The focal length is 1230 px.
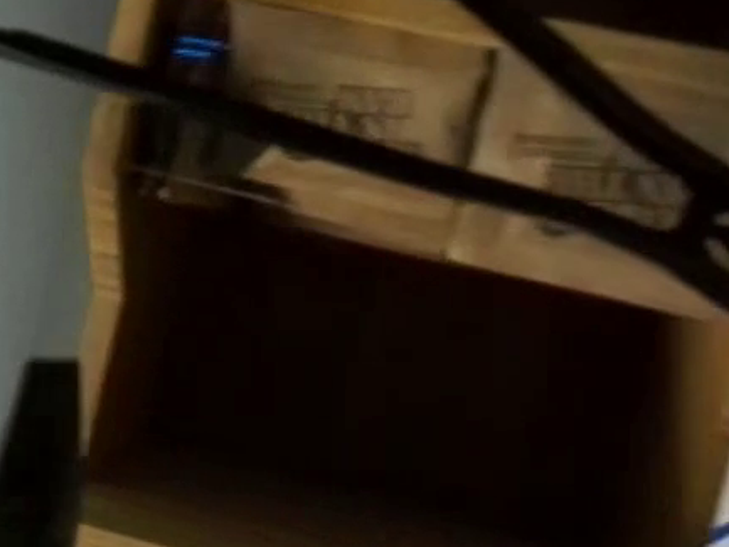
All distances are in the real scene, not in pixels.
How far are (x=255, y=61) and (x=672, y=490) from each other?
16.5cm

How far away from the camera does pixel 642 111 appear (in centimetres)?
28.4

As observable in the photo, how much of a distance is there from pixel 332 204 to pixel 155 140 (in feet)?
0.154

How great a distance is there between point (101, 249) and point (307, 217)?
0.054m

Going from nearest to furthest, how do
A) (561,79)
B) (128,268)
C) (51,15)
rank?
(561,79) < (128,268) < (51,15)

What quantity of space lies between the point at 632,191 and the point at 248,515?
134 mm

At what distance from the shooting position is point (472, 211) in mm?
299

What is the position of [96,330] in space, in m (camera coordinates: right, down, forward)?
(-0.072, 0.015, 0.327)

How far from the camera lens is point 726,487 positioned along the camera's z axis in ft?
1.068

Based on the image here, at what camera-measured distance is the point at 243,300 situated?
1.380 ft

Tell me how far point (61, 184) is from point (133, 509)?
0.790 metres

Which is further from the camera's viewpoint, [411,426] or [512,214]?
[411,426]

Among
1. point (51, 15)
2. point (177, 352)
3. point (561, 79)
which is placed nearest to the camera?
point (561, 79)

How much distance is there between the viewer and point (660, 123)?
0.285 meters

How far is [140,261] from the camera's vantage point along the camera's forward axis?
13.29 inches

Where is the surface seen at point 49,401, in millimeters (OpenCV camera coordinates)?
(-36, 15, 137)

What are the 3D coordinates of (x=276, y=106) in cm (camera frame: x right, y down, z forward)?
(-2.2, -4.1, 30.2)

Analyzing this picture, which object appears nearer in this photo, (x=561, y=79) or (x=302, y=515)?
(x=561, y=79)

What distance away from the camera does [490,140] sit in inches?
11.60

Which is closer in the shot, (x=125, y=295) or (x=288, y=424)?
(x=125, y=295)

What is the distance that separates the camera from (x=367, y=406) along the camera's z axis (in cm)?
42.7

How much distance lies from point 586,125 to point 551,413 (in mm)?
153

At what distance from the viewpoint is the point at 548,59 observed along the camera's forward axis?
0.280 metres
